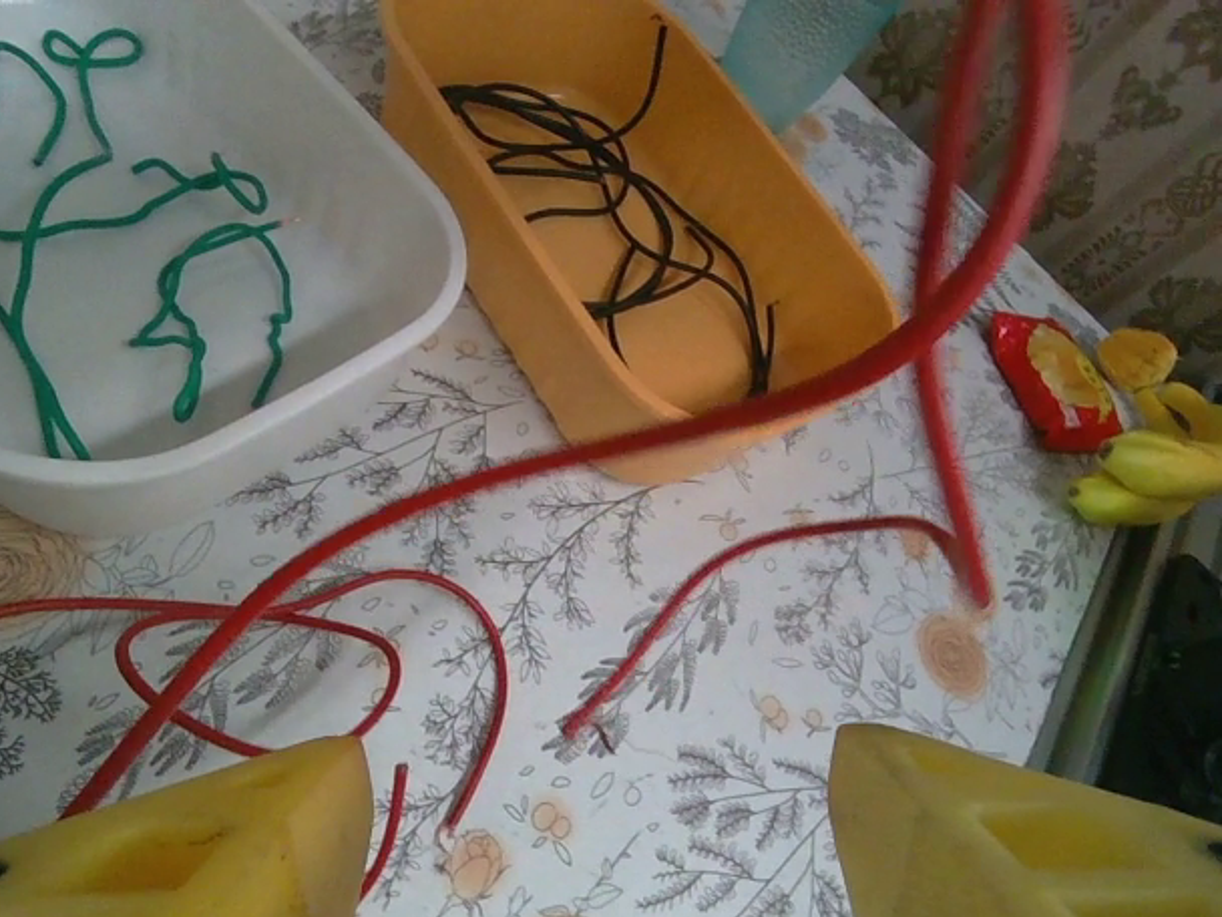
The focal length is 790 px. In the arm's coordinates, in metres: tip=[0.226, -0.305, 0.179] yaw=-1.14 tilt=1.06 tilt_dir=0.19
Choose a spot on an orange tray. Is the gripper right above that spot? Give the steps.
Orange tray: at (599, 383)
Going straight down, the gripper lands at: (374, 887)
Gap right in the image ≈ 0.047 m
Gap up in the image ≈ 0.153 m
Image right, in the arm's axes = (cos(yaw), sin(yaw)) = (cos(-1.14), sin(-1.14)) = (0.418, -0.909)
Image up, in the arm's axes = (-sin(yaw), cos(yaw)) = (0.909, 0.418)
Move = gap right * image right + gap up * image up = 0.047 * (0.418, -0.909) + 0.153 * (0.909, 0.418) = (0.159, 0.021) m
Target = tip + move = (0.226, -0.305) + (0.159, 0.021) = (0.385, -0.284) m
Length of the move = sqrt(0.159^2 + 0.021^2) = 0.160 m
Lined up (within 0.02 m)? 0.160 >= 0.02, so no
